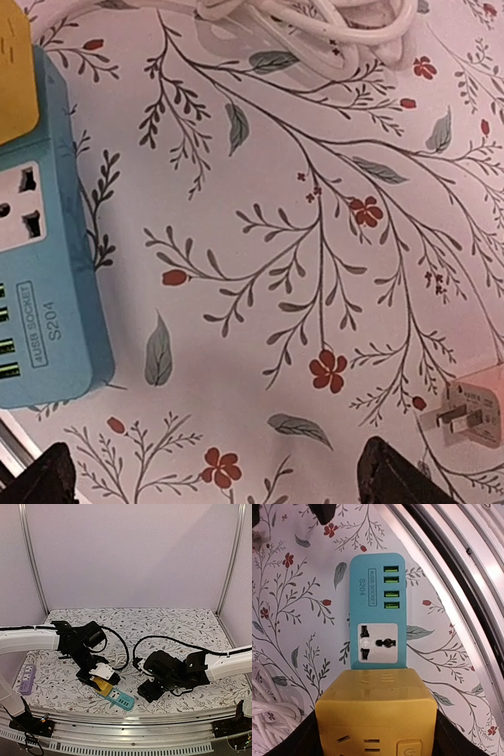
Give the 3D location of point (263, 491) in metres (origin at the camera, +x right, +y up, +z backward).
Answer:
(0.007, -0.105, -0.162)

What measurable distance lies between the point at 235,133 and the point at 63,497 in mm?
161

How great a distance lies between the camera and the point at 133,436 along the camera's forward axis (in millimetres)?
162

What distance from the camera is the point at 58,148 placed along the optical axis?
15.5 centimetres

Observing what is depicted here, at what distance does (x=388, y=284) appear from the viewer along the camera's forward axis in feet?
0.596

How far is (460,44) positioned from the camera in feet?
0.689

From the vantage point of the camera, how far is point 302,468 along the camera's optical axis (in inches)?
6.51

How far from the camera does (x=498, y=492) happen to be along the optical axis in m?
0.169

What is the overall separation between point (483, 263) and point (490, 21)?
16.6 cm

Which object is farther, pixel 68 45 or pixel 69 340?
pixel 68 45

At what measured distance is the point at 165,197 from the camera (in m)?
0.180

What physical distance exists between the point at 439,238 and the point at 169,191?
12.9cm

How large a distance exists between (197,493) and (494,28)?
0.319 metres

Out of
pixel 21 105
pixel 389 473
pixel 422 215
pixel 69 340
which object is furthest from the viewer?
pixel 422 215

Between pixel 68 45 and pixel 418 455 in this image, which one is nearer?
pixel 418 455

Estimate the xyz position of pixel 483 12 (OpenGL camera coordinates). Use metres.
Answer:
(0.160, 0.158, -0.218)

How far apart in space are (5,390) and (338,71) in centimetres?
21.2

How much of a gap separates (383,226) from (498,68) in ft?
0.459

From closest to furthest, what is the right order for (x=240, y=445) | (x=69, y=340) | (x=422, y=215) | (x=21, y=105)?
(x=21, y=105) → (x=69, y=340) → (x=240, y=445) → (x=422, y=215)

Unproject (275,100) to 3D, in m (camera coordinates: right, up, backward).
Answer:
(0.012, 0.073, -0.192)

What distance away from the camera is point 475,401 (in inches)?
6.00

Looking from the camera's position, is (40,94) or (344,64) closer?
(40,94)

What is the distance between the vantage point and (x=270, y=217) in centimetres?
18.2
